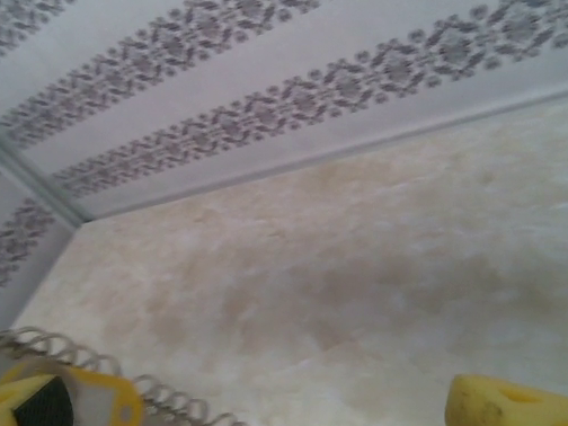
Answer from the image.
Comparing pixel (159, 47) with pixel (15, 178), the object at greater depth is pixel (15, 178).
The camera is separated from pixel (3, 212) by 0.78 m.
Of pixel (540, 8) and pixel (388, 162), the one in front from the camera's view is pixel (540, 8).
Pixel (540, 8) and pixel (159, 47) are 0.42 m apart.
